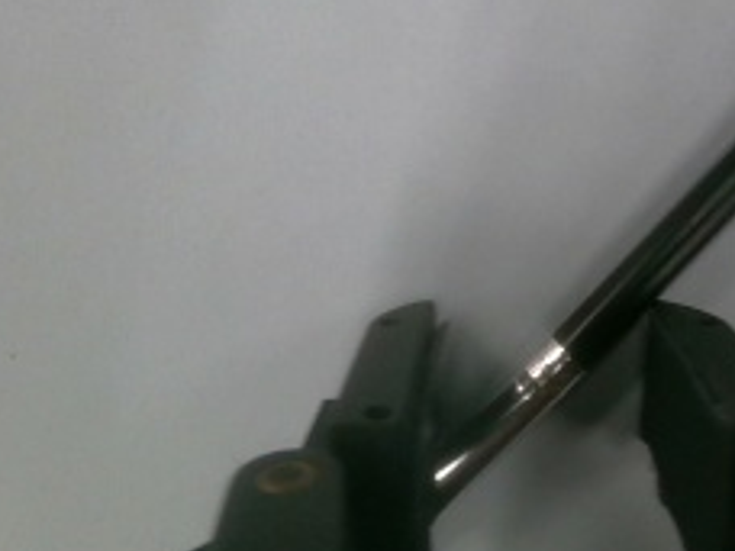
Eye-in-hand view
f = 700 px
Measured from the camera, the spot at pixel x=188, y=391 is 0.112m away.
The range from the camera to the spot at pixel x=668, y=140 is 0.098m.
Seen from the camera, the spot at pixel x=356, y=249 lies at a depth of 0.106m.
